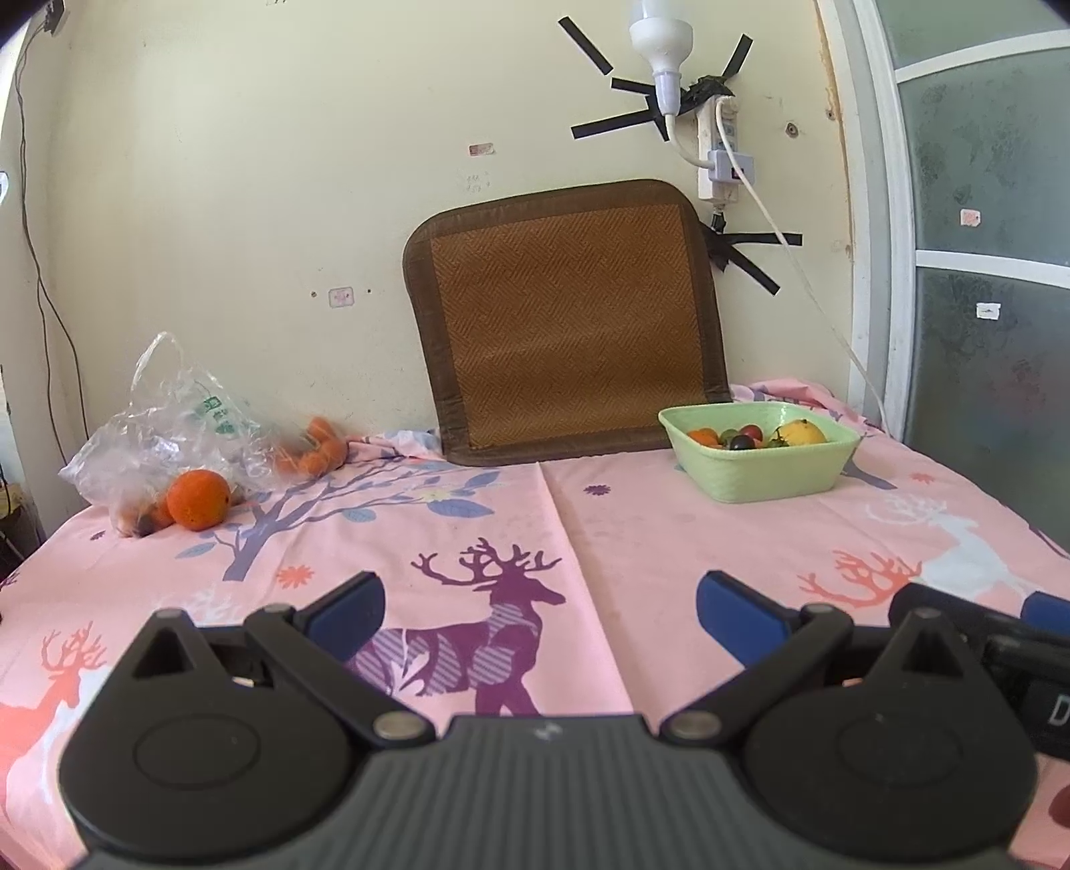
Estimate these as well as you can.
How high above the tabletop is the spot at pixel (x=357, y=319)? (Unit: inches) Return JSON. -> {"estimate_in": 7}
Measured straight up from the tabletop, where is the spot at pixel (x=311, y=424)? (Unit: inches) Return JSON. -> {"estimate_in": 2}
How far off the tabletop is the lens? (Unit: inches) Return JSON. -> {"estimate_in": 8}
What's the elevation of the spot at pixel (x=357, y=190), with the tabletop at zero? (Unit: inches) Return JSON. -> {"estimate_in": 14}
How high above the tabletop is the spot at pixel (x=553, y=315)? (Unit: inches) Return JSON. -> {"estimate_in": 6}
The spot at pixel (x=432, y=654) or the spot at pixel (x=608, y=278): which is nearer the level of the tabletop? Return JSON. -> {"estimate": "spot at pixel (x=432, y=654)"}
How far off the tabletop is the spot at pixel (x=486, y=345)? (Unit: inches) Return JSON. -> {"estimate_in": 5}
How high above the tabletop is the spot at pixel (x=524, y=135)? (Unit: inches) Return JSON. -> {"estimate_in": 16}
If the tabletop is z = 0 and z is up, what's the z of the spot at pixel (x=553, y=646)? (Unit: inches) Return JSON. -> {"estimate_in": 0}
